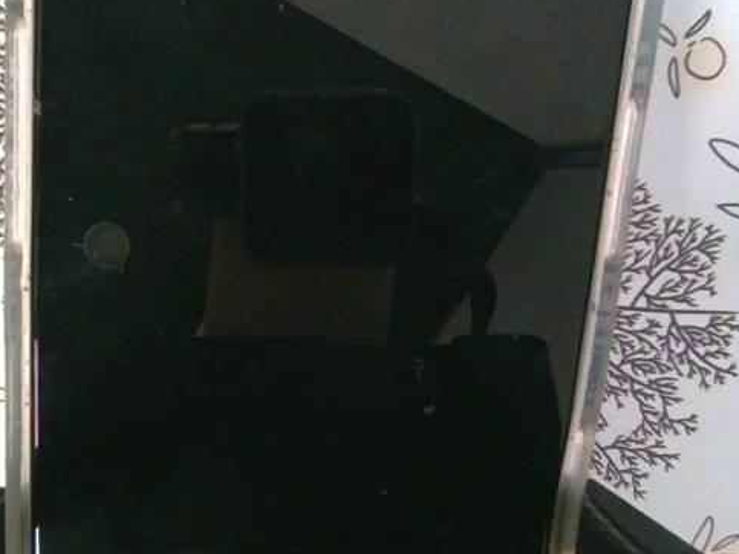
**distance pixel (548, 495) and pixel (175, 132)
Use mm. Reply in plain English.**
Roughly 67 millimeters in a straight line.

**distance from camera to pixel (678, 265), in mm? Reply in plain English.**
Around 98 millimeters.

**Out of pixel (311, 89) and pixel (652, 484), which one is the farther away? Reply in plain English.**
I'd go with pixel (652, 484).

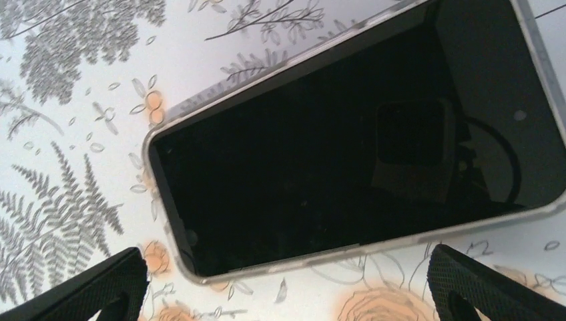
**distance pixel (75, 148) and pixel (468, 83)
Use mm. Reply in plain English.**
Roughly 194 millimeters in a straight line.

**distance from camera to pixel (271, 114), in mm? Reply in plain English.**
Around 114 millimeters.

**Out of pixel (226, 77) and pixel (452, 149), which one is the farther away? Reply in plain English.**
I'd go with pixel (226, 77).

